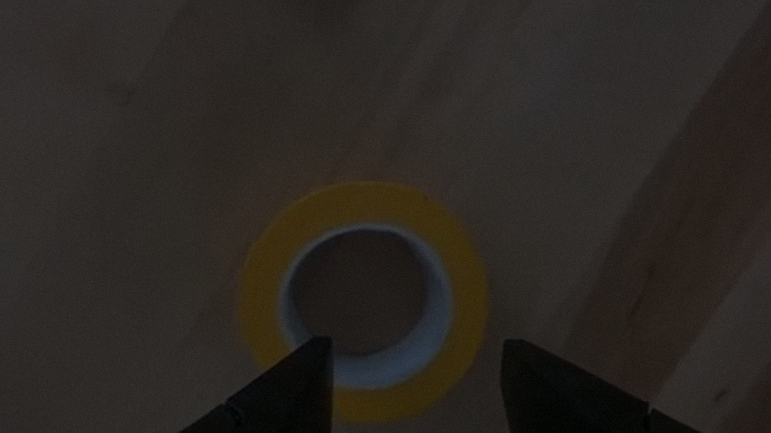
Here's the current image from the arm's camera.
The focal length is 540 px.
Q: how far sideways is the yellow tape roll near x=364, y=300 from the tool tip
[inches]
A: 0.5 in left
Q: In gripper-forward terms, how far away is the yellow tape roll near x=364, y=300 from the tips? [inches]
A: 2.1 in
